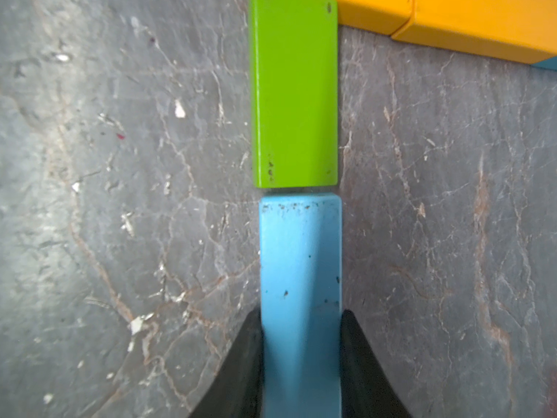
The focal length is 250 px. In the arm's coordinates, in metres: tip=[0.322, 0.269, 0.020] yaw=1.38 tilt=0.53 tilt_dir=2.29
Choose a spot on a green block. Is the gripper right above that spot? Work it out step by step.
Green block: at (294, 88)
Spot straight below the gripper: (303, 331)
Gap right in the picture ≈ -0.006 m
Gap up in the picture ≈ 0.083 m
Picture right, in the arm's axes = (cos(yaw), sin(yaw)) = (cos(1.38), sin(1.38)) = (0.190, 0.982)
Picture up, in the arm's axes = (-sin(yaw), cos(yaw)) = (-0.982, 0.190)
Move = gap right × picture right + gap up × picture up = -0.006 × (0.190, 0.982) + 0.083 × (-0.982, 0.190) = (-0.083, 0.010) m
New position = tip + move = (0.322, 0.269) + (-0.083, 0.010) = (0.239, 0.279) m
Distance to move = √((-0.083)² + 0.010²) = 0.084 m
Lined up (within 0.02 m)? 0.084 ≥ 0.02, so no
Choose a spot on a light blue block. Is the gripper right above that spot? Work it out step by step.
Light blue block: at (299, 251)
Spot straight below the gripper: (303, 331)
Gap right in the picture ≈ -0.005 m
Gap up in the picture ≈ 0.032 m
Picture right, in the arm's axes = (cos(yaw), sin(yaw)) = (cos(1.38), sin(1.38)) = (0.190, 0.982)
Picture up, in the arm's axes = (-sin(yaw), cos(yaw)) = (-0.982, 0.190)
Move = gap right × picture right + gap up × picture up = -0.005 × (0.190, 0.982) + 0.032 × (-0.982, 0.190) = (-0.032, 0.001) m
New position = tip + move = (0.322, 0.269) + (-0.032, 0.001) = (0.290, 0.270) m
Distance to move = √((-0.032)² + 0.001²) = 0.032 m
Lined up (within 0.02 m)? 0.032 ≥ 0.02, so no
